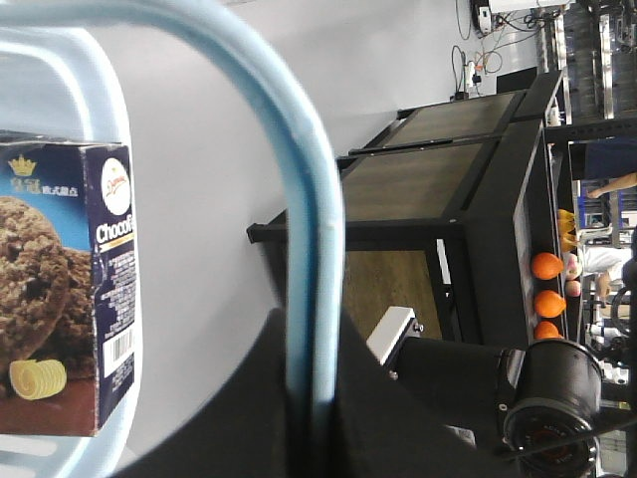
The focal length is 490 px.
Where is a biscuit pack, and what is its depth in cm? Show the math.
Position in the image: (67, 226)
Endpoints: (68, 141), (68, 434)
Span in the image = 434 - 141 = 293 px
Actual span ≈ 13.2 cm
Depth = focal length · actual span / span in the image = 490 · 13.2 / 293 = 22.1 cm
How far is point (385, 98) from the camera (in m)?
2.189
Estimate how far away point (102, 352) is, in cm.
22.9
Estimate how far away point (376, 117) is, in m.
2.107
